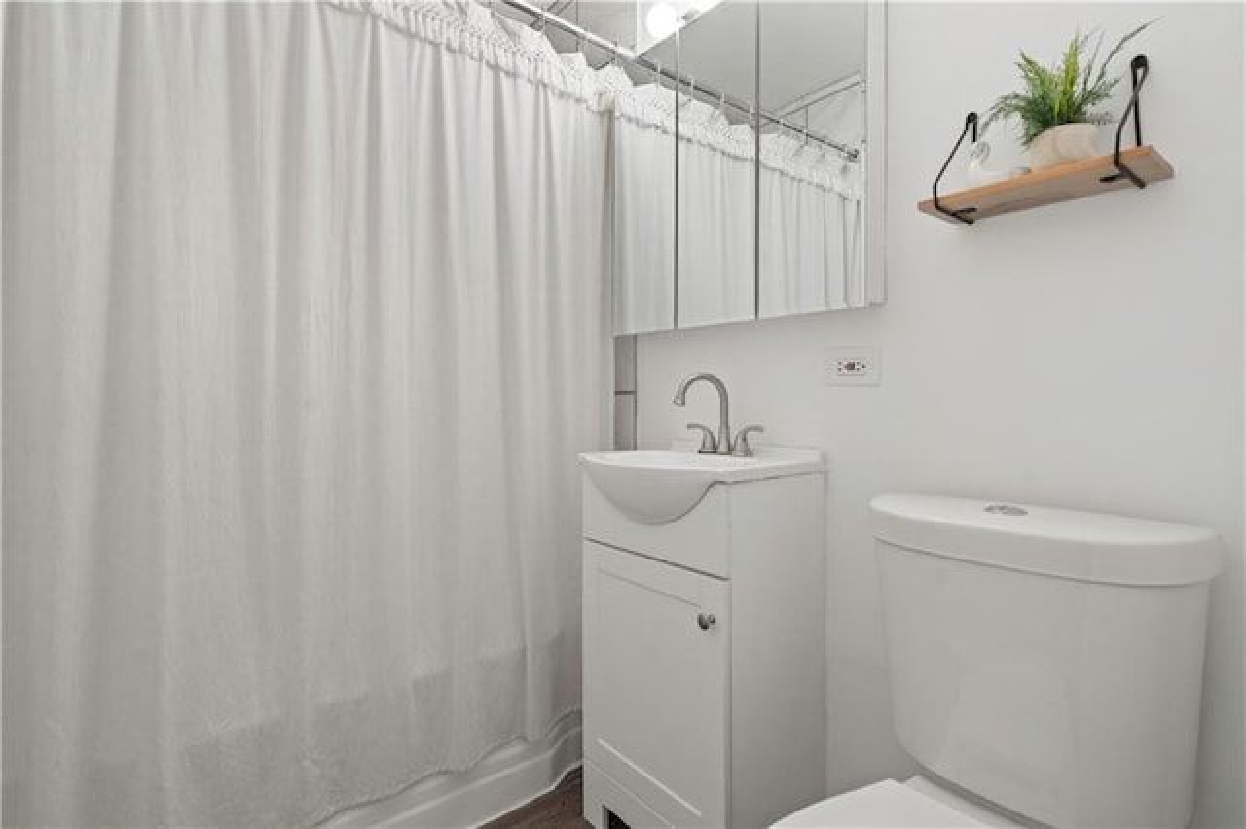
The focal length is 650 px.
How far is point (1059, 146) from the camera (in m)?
1.007
